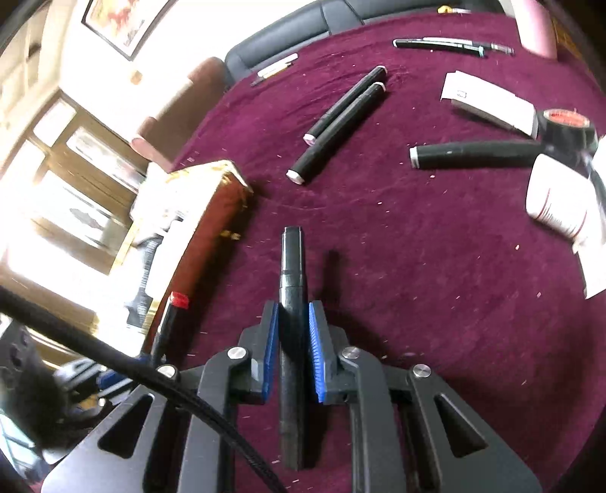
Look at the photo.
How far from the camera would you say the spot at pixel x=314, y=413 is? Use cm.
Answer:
10.7cm.
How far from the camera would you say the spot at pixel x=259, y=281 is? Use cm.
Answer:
17.1cm.
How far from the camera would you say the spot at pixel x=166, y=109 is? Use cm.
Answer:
106.0cm.
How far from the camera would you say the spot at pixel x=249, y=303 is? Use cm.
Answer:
16.8cm.
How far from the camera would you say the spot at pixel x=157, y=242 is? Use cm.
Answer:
25.8cm.
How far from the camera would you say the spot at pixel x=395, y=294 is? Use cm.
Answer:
11.4cm.
